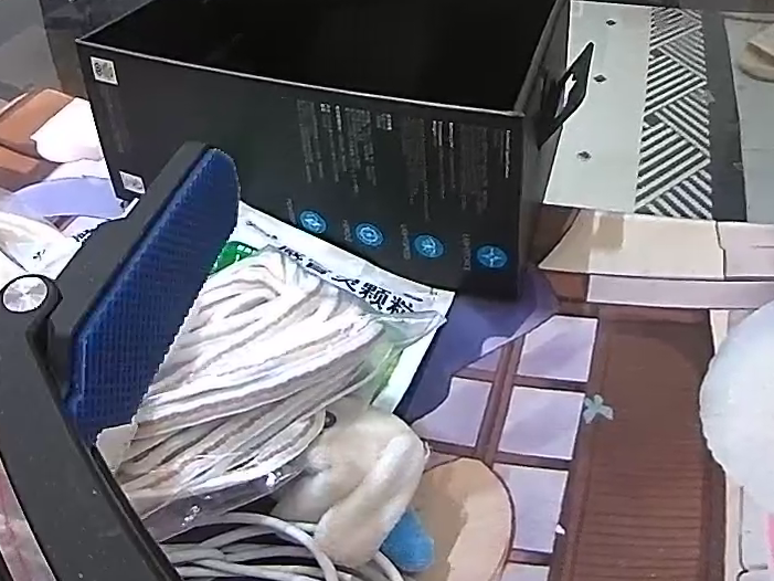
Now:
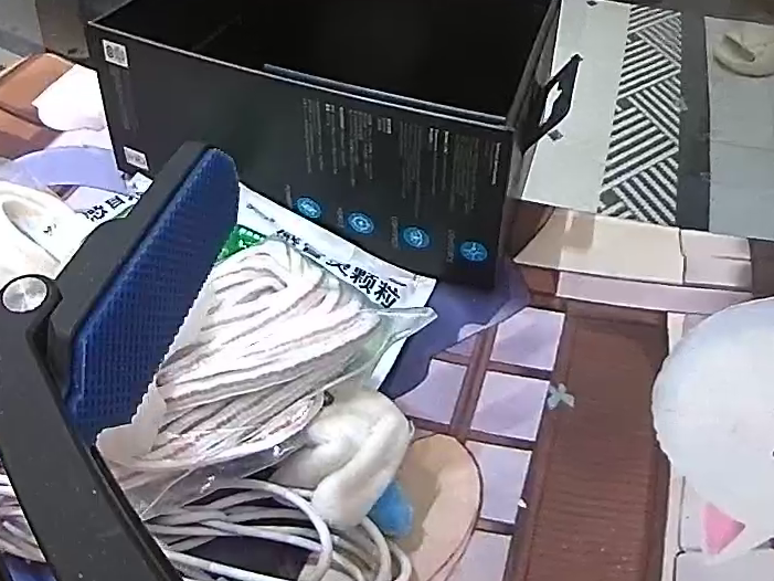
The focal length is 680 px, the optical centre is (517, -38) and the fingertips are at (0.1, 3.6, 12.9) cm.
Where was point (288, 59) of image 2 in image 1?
[292, 78]
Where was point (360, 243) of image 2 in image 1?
[370, 257]
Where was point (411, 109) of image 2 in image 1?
[413, 106]
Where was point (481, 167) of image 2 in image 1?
[492, 159]
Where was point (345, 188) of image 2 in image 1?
[349, 197]
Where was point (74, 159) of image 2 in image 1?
[72, 190]
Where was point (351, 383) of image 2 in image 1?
[354, 401]
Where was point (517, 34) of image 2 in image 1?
[526, 30]
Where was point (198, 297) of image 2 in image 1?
[192, 306]
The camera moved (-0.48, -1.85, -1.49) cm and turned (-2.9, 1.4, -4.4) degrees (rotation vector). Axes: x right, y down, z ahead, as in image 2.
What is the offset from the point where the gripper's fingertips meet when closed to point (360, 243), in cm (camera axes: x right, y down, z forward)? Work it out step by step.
In image 1: (370, 257)
Lens distortion: large, but it mostly cancels out here
Without the rotation = (370, 257) rotated by (2.9, -1.4, 4.4) degrees = (335, 206)
Shift in y = 206 − 243 = -37 px
Pixels from centre = 206 − (-38) = 244 px
Depth = (focal length × move down − pixels from centre × move ahead) / shift = (680 × (-1.85) − 244 × (-1.49)) / (-37) = (-1258 − (-363.56)) / (-37) = -894.44 / (-37) = 24.2 cm
Right of the camera ≈ -6.1 cm
Down from the camera ≈ 10.8 cm
From the fingertips = (right, down, depth) − fingertips = (-6.1, 10.8, 24.2) − (0.1, 3.6, 12.9) = (-6.2, 7.2, 11.3) cm
If I closed now, would that point be between the fingertips? no
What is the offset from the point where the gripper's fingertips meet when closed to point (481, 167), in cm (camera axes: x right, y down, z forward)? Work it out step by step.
In image 1: (492, 159)
Lens distortion: small
Without the rotation = (492, 159) rotated by (2.9, -1.4, 4.4) degrees = (462, 119)
Shift in y = 119 − 167 = -48 px
Pixels from centre = 119 − (-38) = 157 px
Depth = (focal length × move down − pixels from centre × move ahead) / shift = (680 × (-1.85) − 157 × (-1.49)) / (-48) = (-1258 − (-233.93)) / (-48) = -1024.07 / (-48) = 21.3 cm
Right of the camera ≈ -1.2 cm
Down from the camera ≈ 6.6 cm
From the fingertips = (right, down, depth) − fingertips = (-1.2, 6.6, 21.3) − (0.1, 3.6, 12.9) = (-1.3, 3.0, 8.4) cm
If I closed now, would that point be between the fingertips? no
